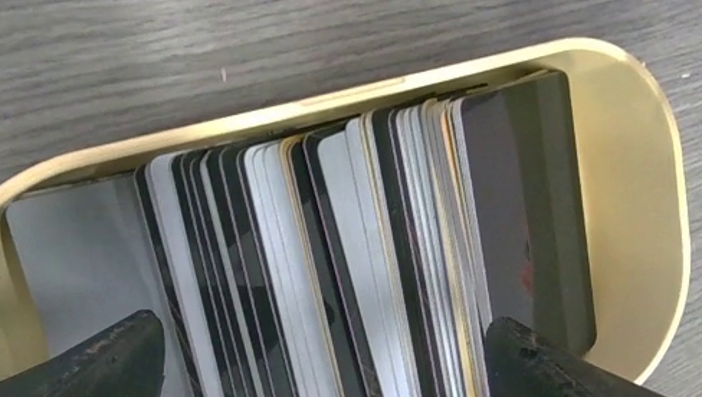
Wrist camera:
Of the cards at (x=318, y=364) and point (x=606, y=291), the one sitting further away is point (x=606, y=291).
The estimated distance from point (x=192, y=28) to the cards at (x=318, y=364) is 91mm.
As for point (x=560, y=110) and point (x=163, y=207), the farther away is point (x=560, y=110).
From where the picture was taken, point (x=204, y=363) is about 144mm away.
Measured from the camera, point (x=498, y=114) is 163mm away.
